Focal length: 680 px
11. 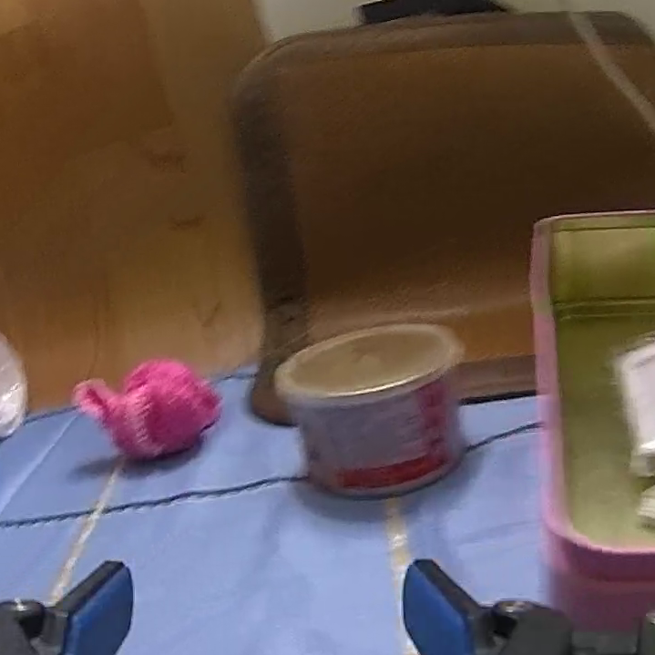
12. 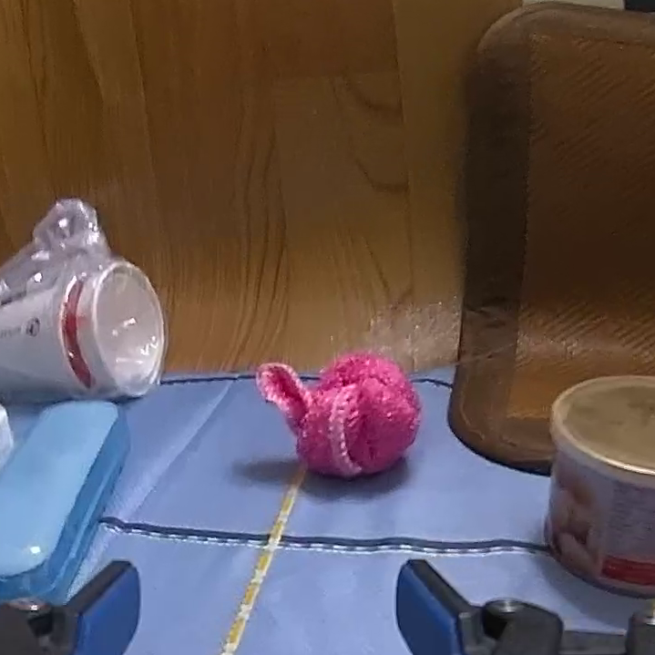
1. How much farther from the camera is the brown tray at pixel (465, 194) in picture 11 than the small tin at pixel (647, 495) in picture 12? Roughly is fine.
27 cm
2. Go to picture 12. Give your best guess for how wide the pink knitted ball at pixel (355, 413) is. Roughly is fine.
6 cm
